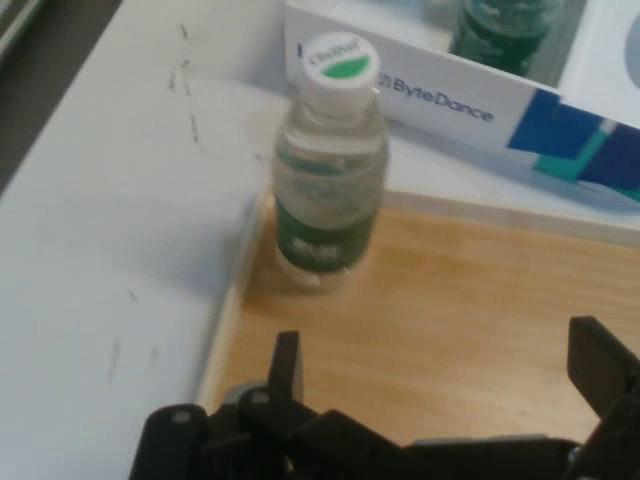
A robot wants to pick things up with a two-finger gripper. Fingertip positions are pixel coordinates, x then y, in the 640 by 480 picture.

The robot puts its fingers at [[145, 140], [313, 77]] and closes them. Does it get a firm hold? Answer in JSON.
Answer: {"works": false, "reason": "finger_hits_object"}

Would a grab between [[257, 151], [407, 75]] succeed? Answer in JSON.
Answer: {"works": true}

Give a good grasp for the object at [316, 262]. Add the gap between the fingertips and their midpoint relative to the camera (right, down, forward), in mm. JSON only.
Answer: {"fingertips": [[265, 120], [402, 130]], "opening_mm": 60, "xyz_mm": [6, -50, 266]}

